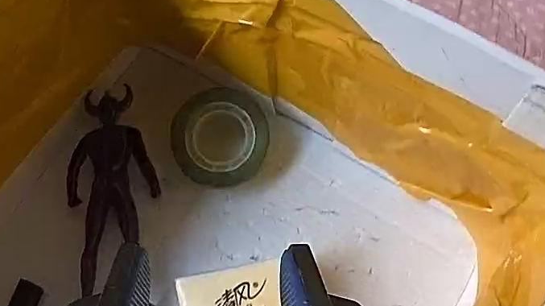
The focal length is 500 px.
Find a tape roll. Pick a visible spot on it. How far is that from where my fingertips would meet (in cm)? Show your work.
Where the fingertips would meet: pixel (216, 266), depth ≈ 12.9 cm
Tape roll: pixel (219, 126), depth ≈ 25.2 cm
Forward = object depth - fingertip depth = 25.2 - 12.9 = 12.3 cm
Right of the fingertips ≈ 0.3 cm
Down from the fingertips ≈ -3.8 cm
Total distance = sqrt(forward^2 + right^2 + down^2) = sqrt(12.3^2 + 0.3^2 + (-3.8)^2) = 12.9 cm
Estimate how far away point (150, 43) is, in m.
0.269
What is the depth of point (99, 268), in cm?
23.1
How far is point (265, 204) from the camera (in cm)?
23.3
